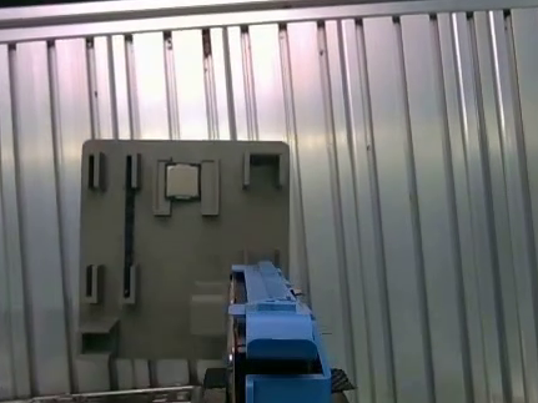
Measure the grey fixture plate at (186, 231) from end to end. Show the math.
True span ≈ 21.6 cm
Edge pixels: (182, 358), (186, 141)
Span in the image = √((186 − 182)² + (358 − 141)²) = 217 px
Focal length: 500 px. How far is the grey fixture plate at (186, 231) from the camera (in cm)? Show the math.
Depth = focal length × true span / span in the image = 500 × 21.6 / 217 = 49.8 cm
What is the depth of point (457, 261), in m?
0.508
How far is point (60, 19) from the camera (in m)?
0.509
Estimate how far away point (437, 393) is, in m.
0.502
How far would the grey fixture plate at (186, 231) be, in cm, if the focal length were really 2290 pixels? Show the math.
Depth = focal length × true span / span in the image = 2290 × 21.6 / 217 = 227.9 cm
